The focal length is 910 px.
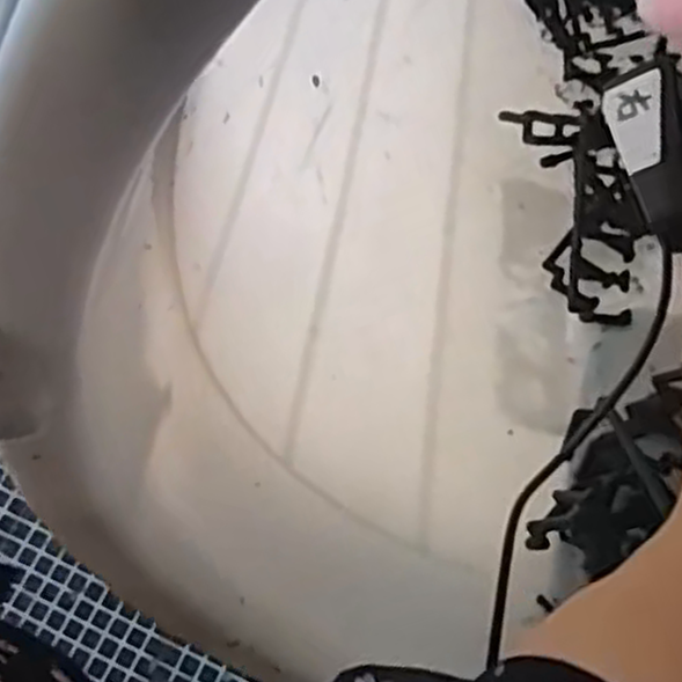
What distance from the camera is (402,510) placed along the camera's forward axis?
14.48 inches

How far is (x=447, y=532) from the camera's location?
376 mm

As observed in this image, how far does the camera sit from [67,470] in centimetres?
19.8

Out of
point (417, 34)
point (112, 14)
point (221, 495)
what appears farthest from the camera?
point (417, 34)

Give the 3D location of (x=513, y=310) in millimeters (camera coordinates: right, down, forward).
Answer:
(82, -15, 448)

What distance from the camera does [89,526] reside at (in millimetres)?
221

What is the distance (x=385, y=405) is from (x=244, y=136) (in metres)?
0.140

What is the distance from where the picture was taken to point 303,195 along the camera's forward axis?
1.149 ft

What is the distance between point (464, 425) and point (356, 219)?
0.334ft

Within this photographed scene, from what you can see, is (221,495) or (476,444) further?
(476,444)

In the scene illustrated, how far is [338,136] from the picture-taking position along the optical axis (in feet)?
1.264

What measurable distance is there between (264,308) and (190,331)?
0.177ft

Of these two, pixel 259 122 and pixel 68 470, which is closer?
pixel 68 470

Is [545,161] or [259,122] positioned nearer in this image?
[259,122]

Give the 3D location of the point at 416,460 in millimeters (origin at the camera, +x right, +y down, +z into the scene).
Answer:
(31, 49, 384)

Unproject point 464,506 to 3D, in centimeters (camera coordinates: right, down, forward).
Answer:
(5.1, 6.9, 38.6)

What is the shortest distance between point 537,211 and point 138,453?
314 mm

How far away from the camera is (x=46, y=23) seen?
10.3 cm

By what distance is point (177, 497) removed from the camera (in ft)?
0.841

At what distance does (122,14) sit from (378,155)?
32.4cm

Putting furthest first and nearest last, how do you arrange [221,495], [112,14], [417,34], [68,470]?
[417,34] → [221,495] → [68,470] → [112,14]

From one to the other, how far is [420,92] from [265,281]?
0.659 ft

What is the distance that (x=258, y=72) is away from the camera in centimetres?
29.6
